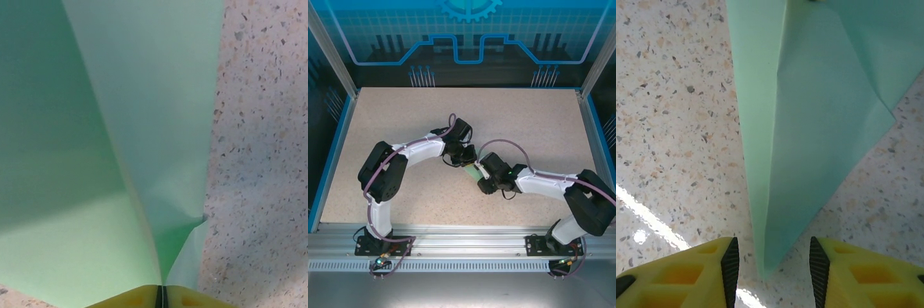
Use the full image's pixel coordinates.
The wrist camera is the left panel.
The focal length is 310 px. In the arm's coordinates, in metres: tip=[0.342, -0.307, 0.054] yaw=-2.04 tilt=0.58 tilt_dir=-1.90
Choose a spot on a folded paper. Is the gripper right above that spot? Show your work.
Folded paper: pixel (65, 140)
Spot straight below the gripper: (108, 237)
Error right in the picture ~ -0.013 m
Error up in the picture ~ 0.043 m
Picture right, in the arm's axes = (cos(yaw), sin(yaw)) = (cos(-2.04), sin(-2.04)) = (-0.452, -0.892)
Picture up, in the arm's axes = (-sin(yaw), cos(yaw)) = (0.892, -0.452)
Move = error right * picture right + error up * picture up = -0.013 * (-0.452, -0.892) + 0.043 * (0.892, -0.452) = (0.044, -0.008) m
Target = tip + move = (0.342, -0.307) + (0.044, -0.008) = (0.386, -0.315) m
Length of the move = sqrt(0.044**2 + (-0.008)**2) = 0.045 m
Lined up (within 0.02 m)? 0.045 >= 0.02, so no
